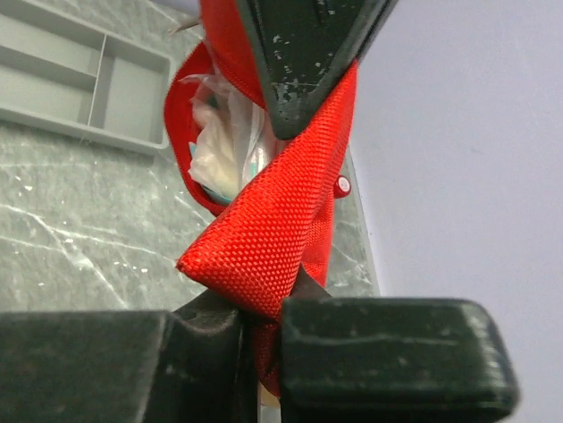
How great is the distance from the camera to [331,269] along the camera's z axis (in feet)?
1.864

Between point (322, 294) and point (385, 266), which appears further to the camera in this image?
point (385, 266)

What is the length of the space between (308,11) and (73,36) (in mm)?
460

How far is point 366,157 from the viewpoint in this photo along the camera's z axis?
2.216 feet

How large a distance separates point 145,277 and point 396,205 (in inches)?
16.75

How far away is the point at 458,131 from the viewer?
20.70 inches

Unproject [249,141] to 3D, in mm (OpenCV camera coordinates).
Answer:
(-12, -27, 138)

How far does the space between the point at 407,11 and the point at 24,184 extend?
63.6 centimetres

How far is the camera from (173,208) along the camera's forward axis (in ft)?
1.470

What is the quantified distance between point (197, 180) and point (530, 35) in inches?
20.54

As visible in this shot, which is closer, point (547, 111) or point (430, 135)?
point (547, 111)

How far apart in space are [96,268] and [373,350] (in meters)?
0.406

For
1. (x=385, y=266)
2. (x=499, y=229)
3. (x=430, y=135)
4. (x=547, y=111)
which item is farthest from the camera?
(x=385, y=266)

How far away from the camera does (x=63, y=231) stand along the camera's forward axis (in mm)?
371

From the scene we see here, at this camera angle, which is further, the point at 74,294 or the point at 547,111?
the point at 547,111

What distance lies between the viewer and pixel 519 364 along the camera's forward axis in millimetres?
449

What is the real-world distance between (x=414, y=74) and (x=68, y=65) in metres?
0.514

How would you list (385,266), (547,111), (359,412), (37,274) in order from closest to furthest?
(359,412)
(37,274)
(547,111)
(385,266)

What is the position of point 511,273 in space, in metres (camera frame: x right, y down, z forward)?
(0.307, 0.082, 0.459)

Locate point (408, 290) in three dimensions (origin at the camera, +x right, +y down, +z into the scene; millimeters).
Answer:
(216, 133, 590)

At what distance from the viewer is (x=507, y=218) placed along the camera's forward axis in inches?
18.33

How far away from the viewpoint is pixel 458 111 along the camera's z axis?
0.527m

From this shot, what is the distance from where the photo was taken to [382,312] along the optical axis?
34 mm
